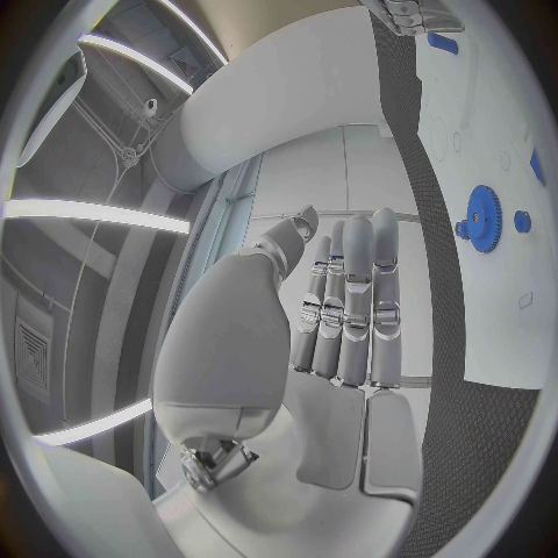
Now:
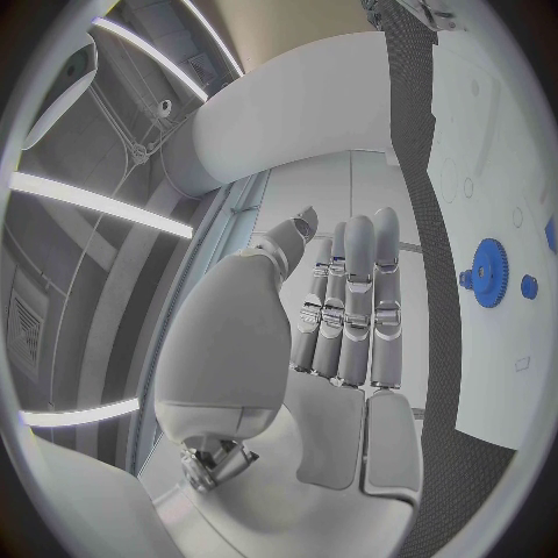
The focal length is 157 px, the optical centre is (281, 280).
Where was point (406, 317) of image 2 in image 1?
[408, 287]
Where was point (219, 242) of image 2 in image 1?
[216, 233]
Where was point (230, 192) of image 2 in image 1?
[224, 182]
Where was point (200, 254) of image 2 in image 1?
[199, 247]
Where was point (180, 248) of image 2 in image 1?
[179, 244]
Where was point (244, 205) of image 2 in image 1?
[239, 193]
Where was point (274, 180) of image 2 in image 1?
[268, 164]
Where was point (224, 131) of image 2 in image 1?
[213, 122]
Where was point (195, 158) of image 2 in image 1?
[186, 153]
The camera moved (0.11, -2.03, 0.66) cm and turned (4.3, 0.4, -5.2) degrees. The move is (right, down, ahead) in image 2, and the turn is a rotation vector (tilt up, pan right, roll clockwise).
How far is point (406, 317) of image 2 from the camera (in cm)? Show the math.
Same point in image 1: (408, 287)
Lens distortion: too large to triangulate
Depth by eye ≈ 82.2 cm
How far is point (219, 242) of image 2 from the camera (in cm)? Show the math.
Same point in image 1: (216, 233)
Lens distortion: too large to triangulate
Depth by eye ≈ 217.1 cm
